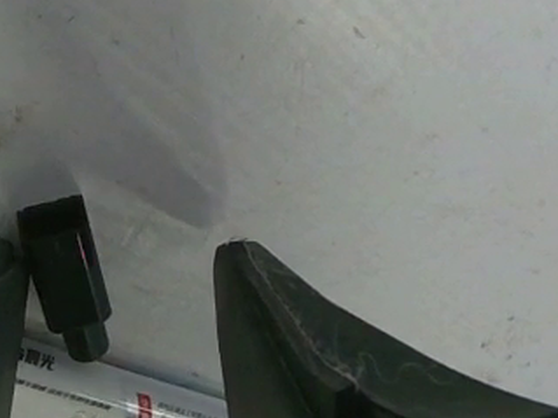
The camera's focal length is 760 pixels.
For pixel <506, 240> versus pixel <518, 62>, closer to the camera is pixel <518, 62>.
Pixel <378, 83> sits 15.4 cm from the camera.
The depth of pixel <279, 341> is 9.2 cm.
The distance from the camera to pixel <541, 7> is 15.8 cm.
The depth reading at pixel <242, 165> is 15.3 cm.
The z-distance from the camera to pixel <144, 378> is 17.5 cm.
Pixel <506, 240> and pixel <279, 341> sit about 11.1 cm from each other.
